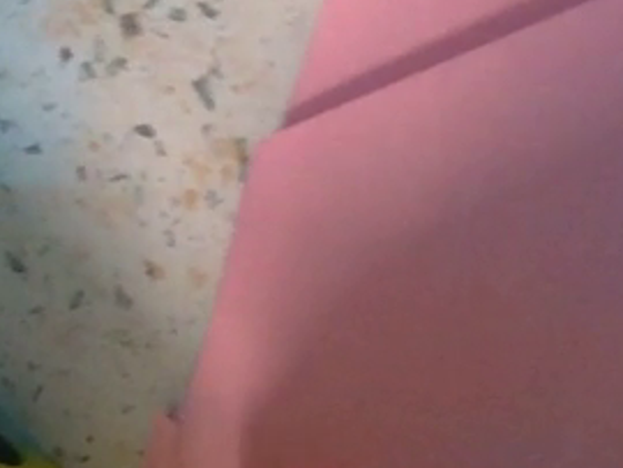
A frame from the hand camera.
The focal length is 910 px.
depth reading for the point at <234, 287> (m):
0.097
foreground pick, the point at <564, 397> vs the point at <160, 199>:
point at <564, 397>
camera-to-point at <522, 132> distance (m):
0.075
depth of the point at <284, 194> (m):
0.091
the point at <208, 372> camera range (m):
0.102
the point at <564, 397>–the point at <522, 132> distance (m):
0.022
the point at <284, 194> ↔ the point at <234, 287> distance (m):
0.013
